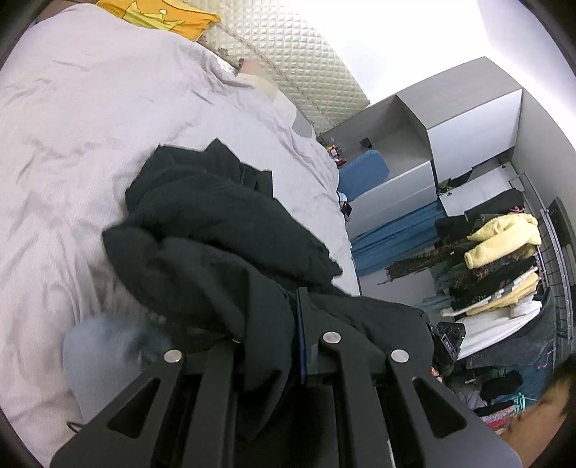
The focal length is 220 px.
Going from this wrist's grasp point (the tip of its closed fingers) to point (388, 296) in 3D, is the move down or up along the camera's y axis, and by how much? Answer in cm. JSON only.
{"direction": "down", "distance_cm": 53.0}

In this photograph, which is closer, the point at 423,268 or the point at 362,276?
the point at 423,268

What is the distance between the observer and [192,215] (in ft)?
0.680

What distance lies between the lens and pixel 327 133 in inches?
60.18

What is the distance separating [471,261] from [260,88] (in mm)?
1344

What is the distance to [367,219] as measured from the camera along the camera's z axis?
6.432 ft

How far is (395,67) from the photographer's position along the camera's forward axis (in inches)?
42.23

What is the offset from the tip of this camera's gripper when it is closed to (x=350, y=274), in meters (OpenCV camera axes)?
(0.296, 0.137, 0.844)

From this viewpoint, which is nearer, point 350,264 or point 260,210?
point 260,210

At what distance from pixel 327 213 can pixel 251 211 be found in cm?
78.9

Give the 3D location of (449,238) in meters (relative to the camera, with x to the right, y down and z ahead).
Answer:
(1.329, 0.010, 1.437)

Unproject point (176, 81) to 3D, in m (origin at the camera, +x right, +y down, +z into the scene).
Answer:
(-0.321, -0.461, 0.475)

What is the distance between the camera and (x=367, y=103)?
1.284 m

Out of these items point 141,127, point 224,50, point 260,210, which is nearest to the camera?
point 260,210

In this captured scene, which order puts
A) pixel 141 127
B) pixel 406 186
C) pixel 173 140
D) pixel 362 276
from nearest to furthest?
pixel 141 127 < pixel 173 140 < pixel 406 186 < pixel 362 276

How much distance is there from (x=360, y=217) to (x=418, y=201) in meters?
0.600

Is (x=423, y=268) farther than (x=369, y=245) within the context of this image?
No

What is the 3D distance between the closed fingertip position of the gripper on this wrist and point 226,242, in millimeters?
110

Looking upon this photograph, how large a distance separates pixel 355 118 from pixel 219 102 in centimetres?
115.1

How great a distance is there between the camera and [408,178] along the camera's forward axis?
4.795 feet

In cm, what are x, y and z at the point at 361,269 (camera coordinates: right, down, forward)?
(79.2, 33.2, 220.9)

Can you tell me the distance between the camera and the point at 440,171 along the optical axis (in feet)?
4.524

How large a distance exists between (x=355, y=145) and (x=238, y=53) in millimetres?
1181

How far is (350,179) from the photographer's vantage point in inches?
55.55

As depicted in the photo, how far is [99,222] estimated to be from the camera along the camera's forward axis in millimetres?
239

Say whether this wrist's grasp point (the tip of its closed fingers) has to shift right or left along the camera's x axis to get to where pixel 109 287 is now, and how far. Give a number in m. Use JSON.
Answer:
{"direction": "left", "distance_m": 0.241}

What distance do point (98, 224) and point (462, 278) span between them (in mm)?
1400
